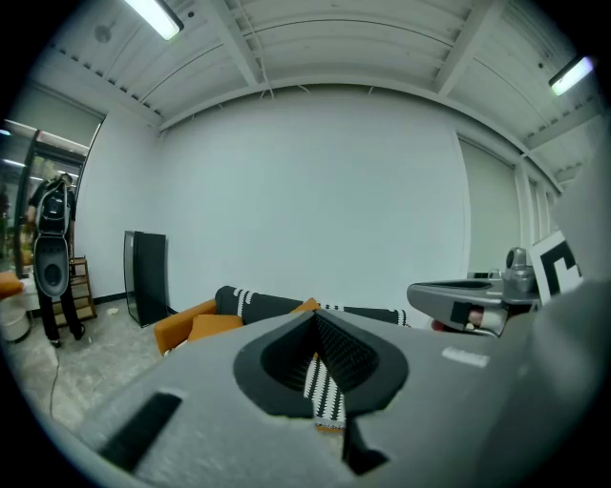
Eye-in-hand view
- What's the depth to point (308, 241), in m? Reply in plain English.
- In camera coordinates, point (308, 241) has a depth of 1.076 m.
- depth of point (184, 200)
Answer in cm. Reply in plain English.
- The camera sees point (184, 200) at a depth of 128.7 cm.
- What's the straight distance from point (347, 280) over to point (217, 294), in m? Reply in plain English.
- The actual distance between point (347, 280) and point (217, 294) is close to 1.112 m.
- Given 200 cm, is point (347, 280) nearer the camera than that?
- Yes.
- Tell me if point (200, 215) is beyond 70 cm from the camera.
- Yes.
